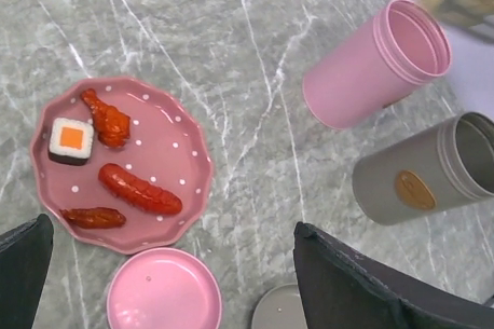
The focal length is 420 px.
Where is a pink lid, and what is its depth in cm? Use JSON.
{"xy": [165, 307], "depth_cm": 42.7}
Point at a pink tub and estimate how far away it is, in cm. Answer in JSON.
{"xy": [373, 64], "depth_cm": 49.9}
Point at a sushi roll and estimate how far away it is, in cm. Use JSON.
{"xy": [72, 139], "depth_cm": 42.0}
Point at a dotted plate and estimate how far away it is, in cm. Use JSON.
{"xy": [190, 149], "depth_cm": 49.3}
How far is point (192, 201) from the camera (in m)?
0.47
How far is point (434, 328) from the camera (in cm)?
6.4
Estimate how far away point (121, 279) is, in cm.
42.1
